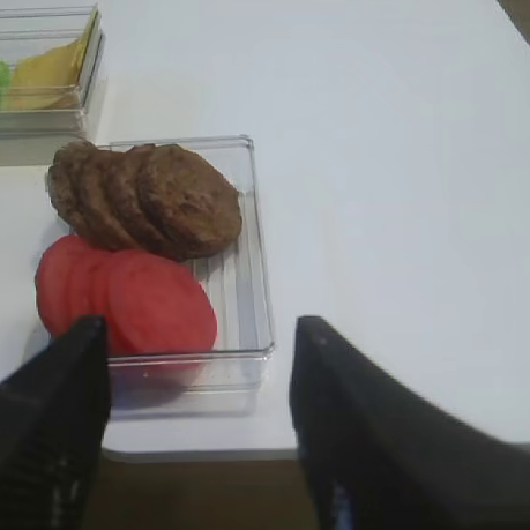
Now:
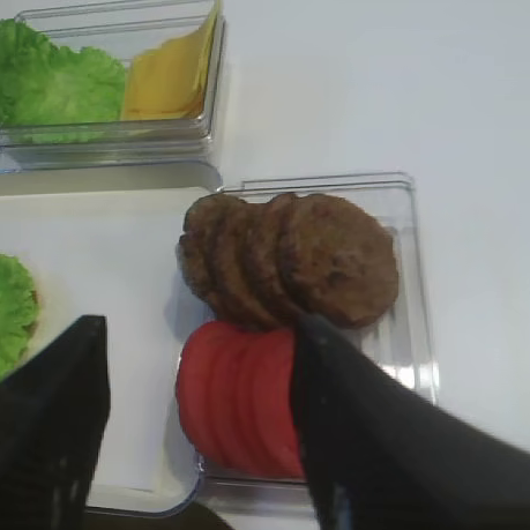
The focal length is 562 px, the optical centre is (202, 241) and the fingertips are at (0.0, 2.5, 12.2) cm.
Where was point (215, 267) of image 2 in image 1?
[80, 189]
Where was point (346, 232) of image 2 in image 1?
[198, 178]
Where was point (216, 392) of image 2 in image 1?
[73, 286]
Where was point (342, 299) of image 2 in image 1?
[192, 223]
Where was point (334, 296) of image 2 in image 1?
[185, 218]
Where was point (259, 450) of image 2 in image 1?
[112, 331]
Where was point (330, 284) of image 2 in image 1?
[182, 211]
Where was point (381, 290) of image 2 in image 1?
[227, 225]
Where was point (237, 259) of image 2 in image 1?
[101, 184]
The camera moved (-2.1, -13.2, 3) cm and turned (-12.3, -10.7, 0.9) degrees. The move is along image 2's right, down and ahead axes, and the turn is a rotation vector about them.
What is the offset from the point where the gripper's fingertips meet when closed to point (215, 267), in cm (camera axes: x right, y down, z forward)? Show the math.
Match in image 1: (80, 189)
Lens distortion: small
With the camera's turn undone = (80, 189) rotated by (12.3, 10.7, -0.9) degrees = (183, 66)
Disparity in y = 66 - 267 = -201 px
Pixels from centre = 66 - 241 = -175 px
Depth = (focal length · move down - pixels from centre · move ahead) / disparity = (562 · (-13.2) - (-175) · 3) / (-201) = (-7418.4 - (-525)) / (-201) = -6893.4 / (-201) = 34.3 cm
Right of the camera = (x - centre x) · depth / focal length = (215 - 202) · 34.3 / 562 = 0.8 cm
Down from the camera = (y - centre y) · depth / focal length = (267 - 241) · 34.3 / 562 = 1.6 cm
From the fingertips = (right, down, depth) - fingertips = (0.8, 1.6, 34.3) - (0.0, 2.5, 12.2) = (0.8, -0.9, 22.1) cm
Would the fingertips close on that exact spot? no
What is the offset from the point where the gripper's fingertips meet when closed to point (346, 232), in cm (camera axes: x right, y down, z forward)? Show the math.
Match in image 1: (198, 178)
Lens distortion: small
With the camera's turn undone = (198, 178) rotated by (12.3, 10.7, -0.9) degrees = (305, 48)
Disparity in y = 48 - 232 = -184 px
Pixels from centre = 48 - 241 = -193 px
Depth = (focal length · move down - pixels from centre · move ahead) / disparity = (562 · (-13.2) - (-193) · 3) / (-184) = (-7418.4 - (-579)) / (-184) = -6839.4 / (-184) = 37.2 cm
Right of the camera = (x - centre x) · depth / focal length = (346 - 202) · 37.2 / 562 = 9.5 cm
Down from the camera = (y - centre y) · depth / focal length = (232 - 241) · 37.2 / 562 = -0.6 cm
From the fingertips = (right, down, depth) - fingertips = (9.5, -0.6, 37.2) - (0.0, 2.5, 12.2) = (9.5, -3.1, 25.0) cm
Would the fingertips close on that exact spot? no
